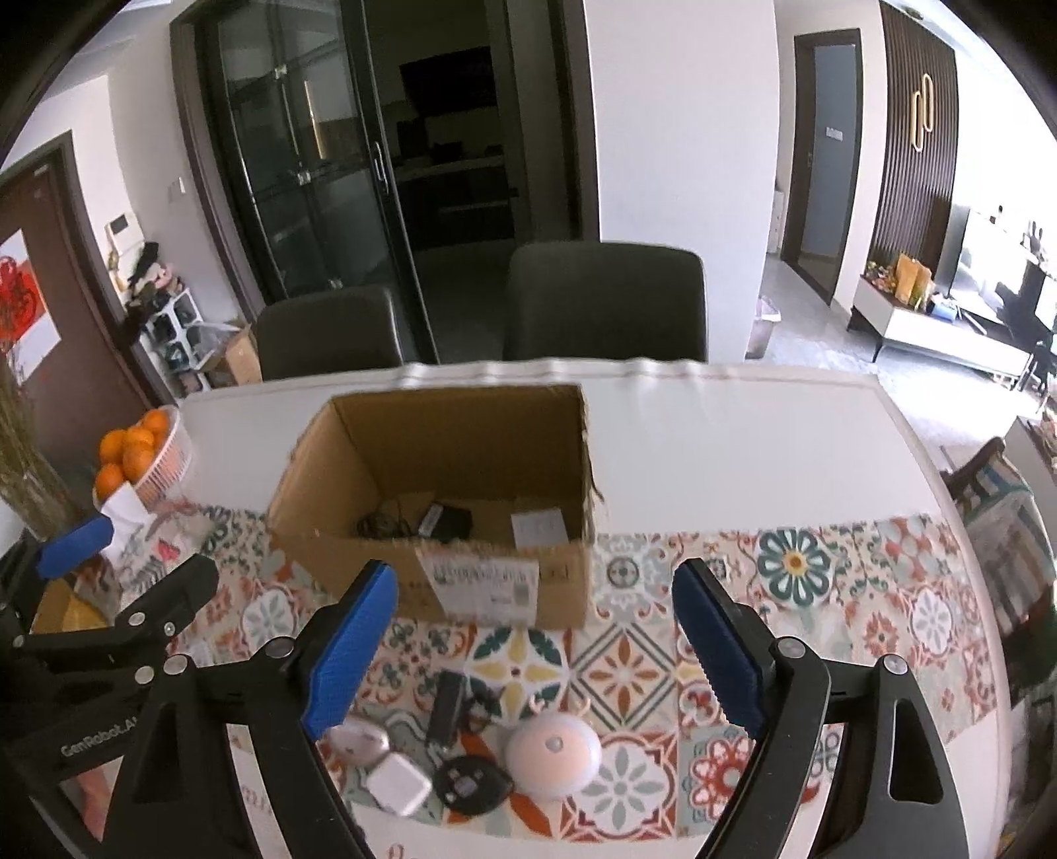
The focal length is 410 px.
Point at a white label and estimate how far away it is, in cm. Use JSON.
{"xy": [487, 581], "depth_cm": 25.2}
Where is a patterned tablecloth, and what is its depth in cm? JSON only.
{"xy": [826, 595], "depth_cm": 31.2}
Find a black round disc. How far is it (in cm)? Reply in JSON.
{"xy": [470, 785], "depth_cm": 22.4}
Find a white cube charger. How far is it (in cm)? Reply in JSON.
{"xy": [399, 785], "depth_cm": 22.2}
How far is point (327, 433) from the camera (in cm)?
33.6
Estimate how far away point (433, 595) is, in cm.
28.2
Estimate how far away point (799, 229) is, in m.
2.52
